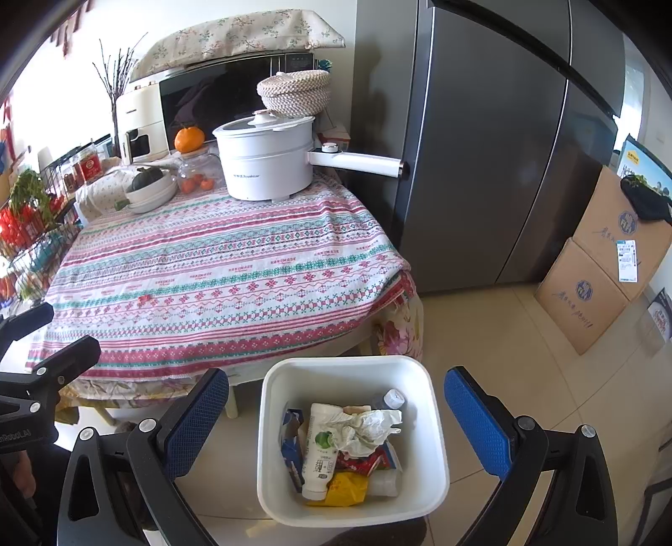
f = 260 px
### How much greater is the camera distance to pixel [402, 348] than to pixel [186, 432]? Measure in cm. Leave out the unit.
37.8

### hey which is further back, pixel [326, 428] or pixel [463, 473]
pixel [463, 473]

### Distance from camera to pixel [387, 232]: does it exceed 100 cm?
No

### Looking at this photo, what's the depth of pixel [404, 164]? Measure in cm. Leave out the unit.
48.5

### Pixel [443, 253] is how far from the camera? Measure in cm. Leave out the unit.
62.4

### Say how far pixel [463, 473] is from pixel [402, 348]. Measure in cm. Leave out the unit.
34.5

